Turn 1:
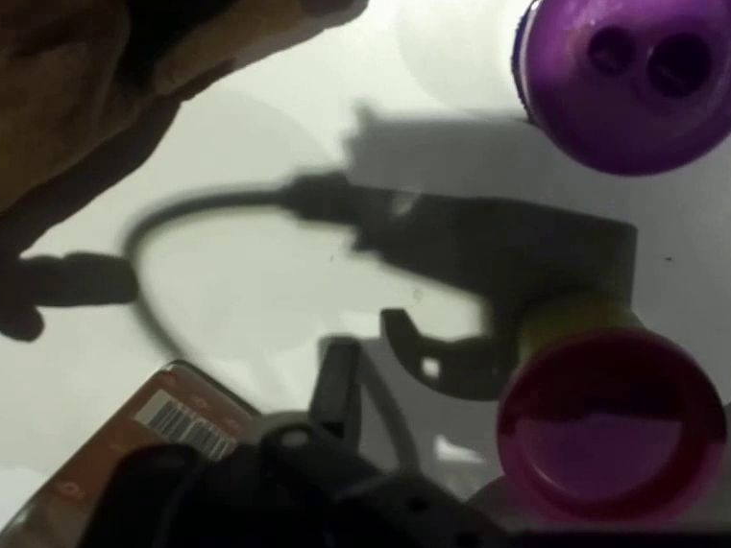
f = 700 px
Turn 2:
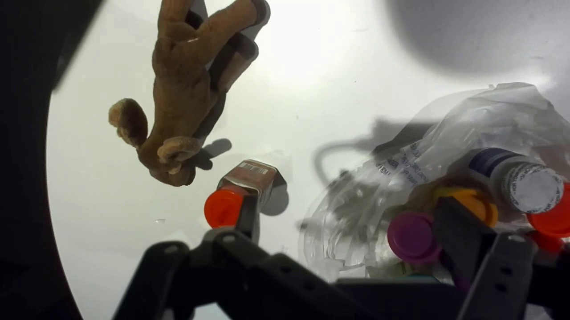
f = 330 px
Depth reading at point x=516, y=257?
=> About 102 mm.
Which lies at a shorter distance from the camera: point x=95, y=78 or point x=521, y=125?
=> Point x=521, y=125.
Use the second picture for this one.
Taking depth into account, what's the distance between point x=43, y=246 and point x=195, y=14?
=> About 1582 mm.
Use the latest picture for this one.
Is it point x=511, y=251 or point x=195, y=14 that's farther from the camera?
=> Point x=195, y=14.
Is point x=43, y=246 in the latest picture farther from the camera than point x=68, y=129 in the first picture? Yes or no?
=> Yes.
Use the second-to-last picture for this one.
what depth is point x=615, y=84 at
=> About 128 mm.
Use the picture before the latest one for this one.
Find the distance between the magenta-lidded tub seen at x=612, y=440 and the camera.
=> About 155 mm.
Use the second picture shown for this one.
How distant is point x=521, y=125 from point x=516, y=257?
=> About 258 mm.
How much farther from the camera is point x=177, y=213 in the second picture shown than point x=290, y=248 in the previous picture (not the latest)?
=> 219 mm.
